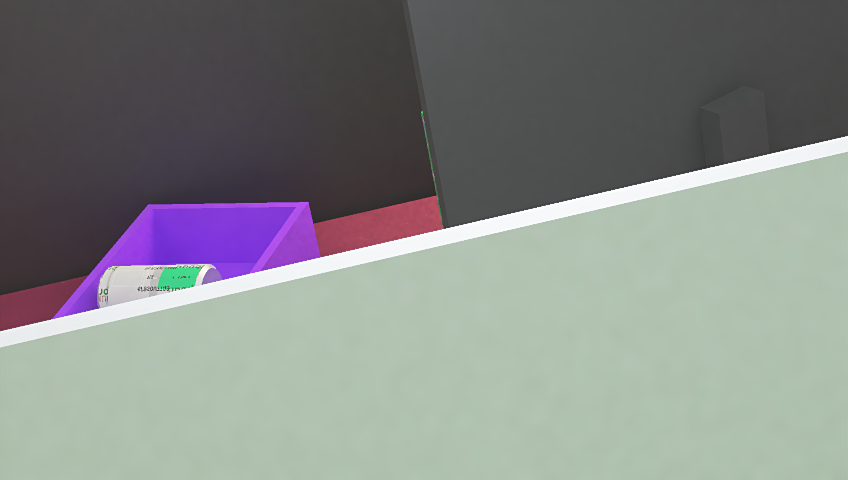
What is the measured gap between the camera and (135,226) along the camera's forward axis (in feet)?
7.199

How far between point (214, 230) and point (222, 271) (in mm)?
48

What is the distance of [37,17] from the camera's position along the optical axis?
2.138 metres

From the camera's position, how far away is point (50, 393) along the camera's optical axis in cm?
116.6

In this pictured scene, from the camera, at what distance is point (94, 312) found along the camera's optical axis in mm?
1166

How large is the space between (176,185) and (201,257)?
90 mm

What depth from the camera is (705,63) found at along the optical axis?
1.727 meters

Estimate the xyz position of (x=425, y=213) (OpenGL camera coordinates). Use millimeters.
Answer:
(2, 31, -2268)

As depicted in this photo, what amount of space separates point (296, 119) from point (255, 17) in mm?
134

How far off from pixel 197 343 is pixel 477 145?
489 mm

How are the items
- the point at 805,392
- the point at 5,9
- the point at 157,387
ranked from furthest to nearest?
the point at 5,9 → the point at 805,392 → the point at 157,387

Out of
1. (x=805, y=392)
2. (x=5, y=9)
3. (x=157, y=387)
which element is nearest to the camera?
(x=157, y=387)

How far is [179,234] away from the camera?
2.235 metres

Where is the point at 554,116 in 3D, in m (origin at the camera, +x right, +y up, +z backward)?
(0.110, 0.104, -1.640)

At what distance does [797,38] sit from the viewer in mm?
1787

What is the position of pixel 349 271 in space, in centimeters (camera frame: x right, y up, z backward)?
(-4.5, -1.9, -116.4)

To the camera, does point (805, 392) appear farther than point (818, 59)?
No

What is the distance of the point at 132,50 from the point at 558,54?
27.81 inches

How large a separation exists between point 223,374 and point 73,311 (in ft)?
2.976

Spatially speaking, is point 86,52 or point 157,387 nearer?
point 157,387

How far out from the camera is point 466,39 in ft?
5.119

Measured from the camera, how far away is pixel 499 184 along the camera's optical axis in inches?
64.03
